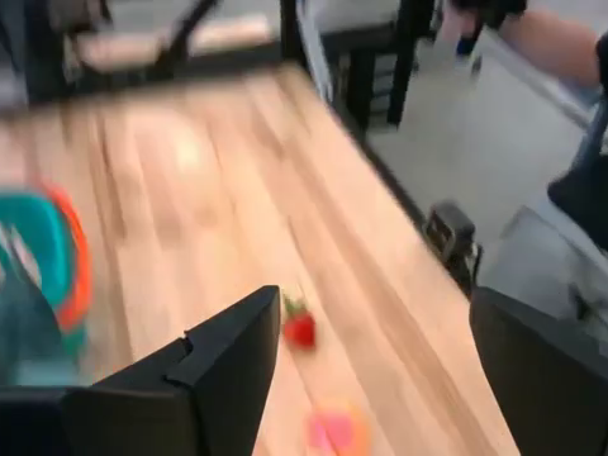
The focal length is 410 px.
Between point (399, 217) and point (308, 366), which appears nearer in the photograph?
point (308, 366)

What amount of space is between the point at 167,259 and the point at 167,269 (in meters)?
0.01

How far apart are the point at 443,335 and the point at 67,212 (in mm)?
364

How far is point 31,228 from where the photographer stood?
40.0 cm

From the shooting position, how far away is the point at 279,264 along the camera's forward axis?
45.0cm

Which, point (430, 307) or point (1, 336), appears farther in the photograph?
point (430, 307)

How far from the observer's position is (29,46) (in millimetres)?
401

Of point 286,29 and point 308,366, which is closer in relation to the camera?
point 308,366

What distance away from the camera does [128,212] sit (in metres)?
0.50

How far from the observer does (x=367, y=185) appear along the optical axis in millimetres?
532

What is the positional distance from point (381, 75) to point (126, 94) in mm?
466

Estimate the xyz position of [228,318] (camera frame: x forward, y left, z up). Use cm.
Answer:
(8.4, 1.5, -1.8)

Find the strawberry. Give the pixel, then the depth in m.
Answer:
(299, 331), 0.378 m

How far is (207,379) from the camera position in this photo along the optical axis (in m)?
0.06

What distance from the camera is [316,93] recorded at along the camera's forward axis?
680 millimetres

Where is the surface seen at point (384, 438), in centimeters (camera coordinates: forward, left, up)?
(33.2, -6.7, -17.5)

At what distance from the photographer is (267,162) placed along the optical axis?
22.12 inches

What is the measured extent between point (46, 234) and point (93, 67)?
0.42 m
